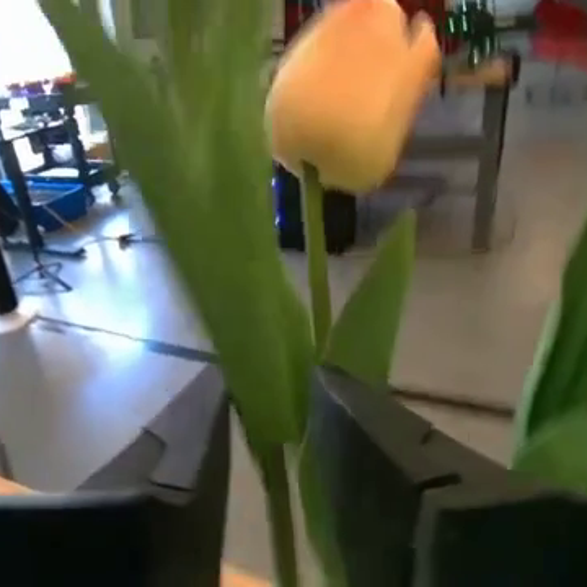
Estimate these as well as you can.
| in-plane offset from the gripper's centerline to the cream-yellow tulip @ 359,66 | right 2 cm, up 6 cm |
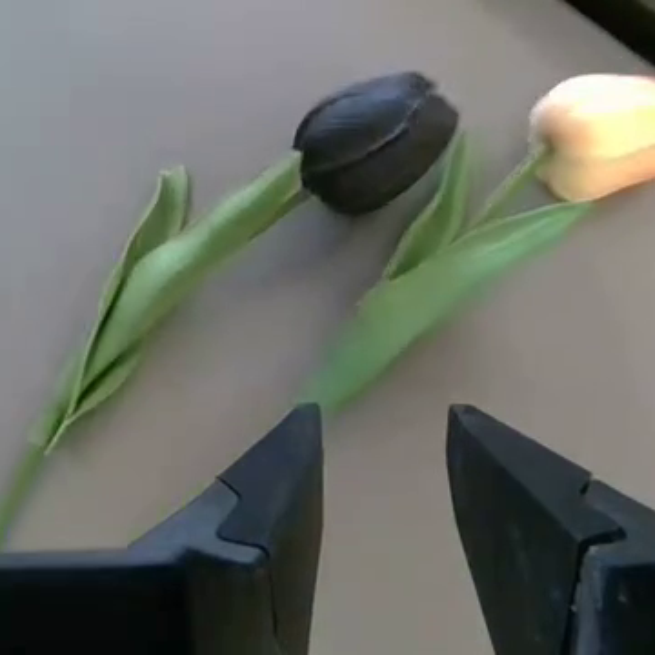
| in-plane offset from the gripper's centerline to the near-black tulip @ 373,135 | left 0 cm, up 5 cm |
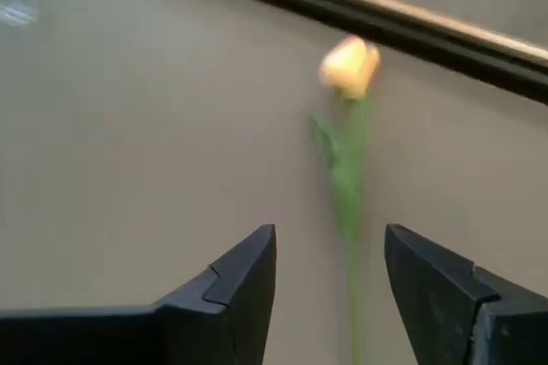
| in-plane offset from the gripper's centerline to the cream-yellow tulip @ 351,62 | right 2 cm, up 5 cm |
